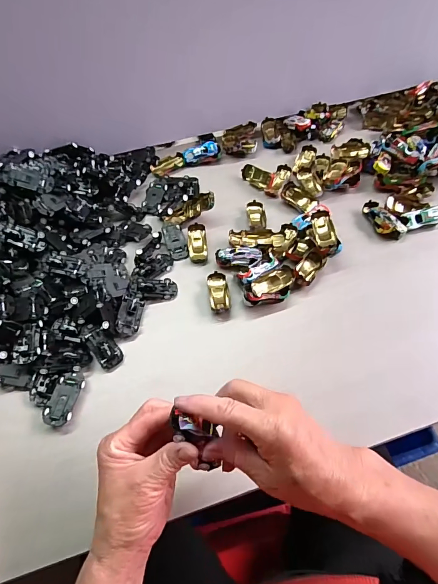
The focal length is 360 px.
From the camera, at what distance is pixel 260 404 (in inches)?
10.78

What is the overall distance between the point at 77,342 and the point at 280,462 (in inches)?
12.23

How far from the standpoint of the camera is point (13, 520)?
1.192 feet

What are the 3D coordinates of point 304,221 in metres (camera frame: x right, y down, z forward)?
(0.130, -0.107, 0.544)

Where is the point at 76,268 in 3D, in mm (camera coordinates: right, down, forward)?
(-196, -32, 490)

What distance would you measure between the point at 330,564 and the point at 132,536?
341 mm

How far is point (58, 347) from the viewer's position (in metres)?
0.453

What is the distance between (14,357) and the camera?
437mm

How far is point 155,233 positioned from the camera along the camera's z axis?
1.735 ft

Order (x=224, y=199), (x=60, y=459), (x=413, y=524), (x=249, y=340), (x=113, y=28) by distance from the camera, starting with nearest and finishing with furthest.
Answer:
(x=413, y=524) → (x=60, y=459) → (x=249, y=340) → (x=224, y=199) → (x=113, y=28)

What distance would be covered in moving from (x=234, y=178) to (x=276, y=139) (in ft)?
0.386

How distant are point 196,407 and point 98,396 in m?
0.213

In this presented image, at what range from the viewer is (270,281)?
0.495 m

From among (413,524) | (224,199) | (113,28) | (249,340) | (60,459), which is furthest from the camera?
(113,28)

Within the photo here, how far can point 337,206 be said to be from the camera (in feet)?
1.898

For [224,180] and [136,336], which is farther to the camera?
[224,180]

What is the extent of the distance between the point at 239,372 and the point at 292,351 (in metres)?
0.074

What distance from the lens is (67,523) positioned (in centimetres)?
37.0

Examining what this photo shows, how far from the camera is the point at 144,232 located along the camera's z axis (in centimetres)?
55.1

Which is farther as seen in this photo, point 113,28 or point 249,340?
point 113,28

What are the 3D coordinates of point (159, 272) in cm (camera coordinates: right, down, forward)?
(-8.7, -2.8, 52.2)

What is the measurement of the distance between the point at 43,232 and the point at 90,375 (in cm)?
21.5

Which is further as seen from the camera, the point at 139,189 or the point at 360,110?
the point at 360,110
